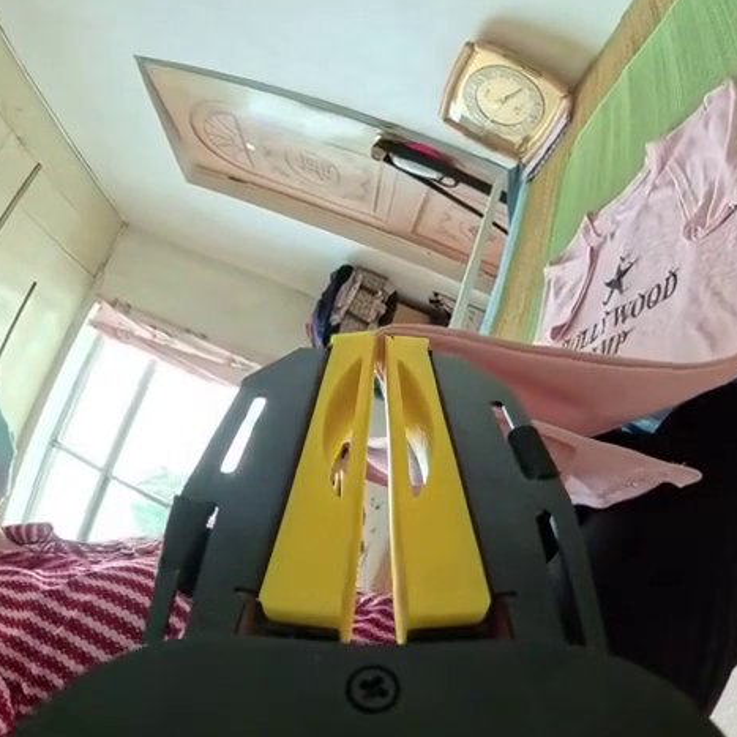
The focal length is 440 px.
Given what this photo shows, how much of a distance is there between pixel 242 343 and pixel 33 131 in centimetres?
215.4

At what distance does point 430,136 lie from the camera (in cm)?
158.4

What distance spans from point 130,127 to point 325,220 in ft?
4.33

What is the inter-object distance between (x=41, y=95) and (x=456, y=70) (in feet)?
8.36

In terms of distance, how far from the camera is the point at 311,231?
2.64 meters

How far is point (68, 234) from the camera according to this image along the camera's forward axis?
283.0cm

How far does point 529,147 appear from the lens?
134.3 centimetres

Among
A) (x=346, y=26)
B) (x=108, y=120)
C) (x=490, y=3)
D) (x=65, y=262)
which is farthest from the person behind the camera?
(x=65, y=262)

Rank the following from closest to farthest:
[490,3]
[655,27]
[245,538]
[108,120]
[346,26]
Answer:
[245,538] < [655,27] < [490,3] < [346,26] < [108,120]

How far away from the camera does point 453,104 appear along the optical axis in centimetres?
132.4

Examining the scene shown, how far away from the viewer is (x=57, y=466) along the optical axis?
332.4 centimetres

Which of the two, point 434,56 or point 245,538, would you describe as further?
point 434,56

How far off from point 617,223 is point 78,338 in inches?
154.31

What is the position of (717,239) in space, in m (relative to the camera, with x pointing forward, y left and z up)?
(0.387, -0.390, 0.140)

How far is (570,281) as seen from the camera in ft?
2.58

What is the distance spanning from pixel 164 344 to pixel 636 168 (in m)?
3.39

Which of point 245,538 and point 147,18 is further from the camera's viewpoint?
point 147,18

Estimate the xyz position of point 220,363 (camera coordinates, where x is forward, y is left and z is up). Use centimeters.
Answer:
(330.1, 114.7, 3.2)

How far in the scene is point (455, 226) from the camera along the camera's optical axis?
2.18 meters

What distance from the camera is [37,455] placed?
127.22 inches

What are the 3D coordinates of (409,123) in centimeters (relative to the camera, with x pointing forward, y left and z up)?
(155.8, -15.8, 95.0)

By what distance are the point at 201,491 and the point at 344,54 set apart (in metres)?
1.68

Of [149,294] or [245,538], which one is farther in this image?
[149,294]
